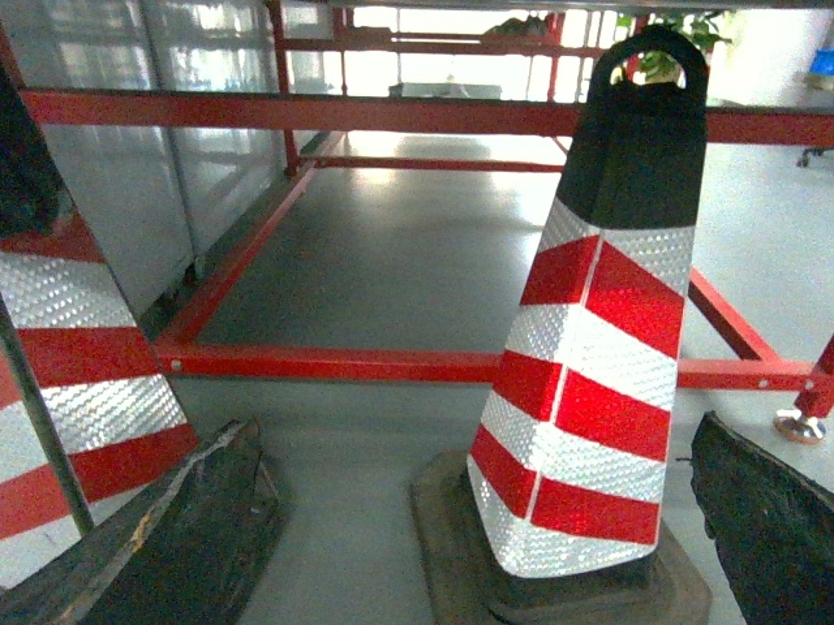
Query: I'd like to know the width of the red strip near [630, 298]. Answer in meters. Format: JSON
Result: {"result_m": 0.056}
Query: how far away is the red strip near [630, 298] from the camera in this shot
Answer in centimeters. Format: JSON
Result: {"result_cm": 48.2}
